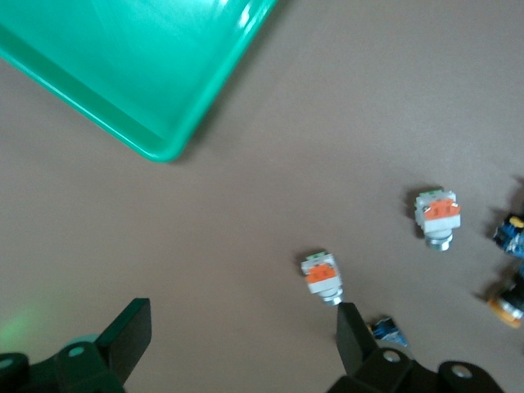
How far ahead of the fingertips, in the direction they point, is the green tray at (142, 65)?
1. 688mm 2. 1346mm 3. 180mm 4. 352mm
3

What lateral and vertical jog brings the TCP onto the line toward the green tray at (142, 65)?
1. 116mm left, 186mm down 2. 116mm right, 186mm down 3. 116mm left, 186mm up 4. 116mm right, 186mm up
3

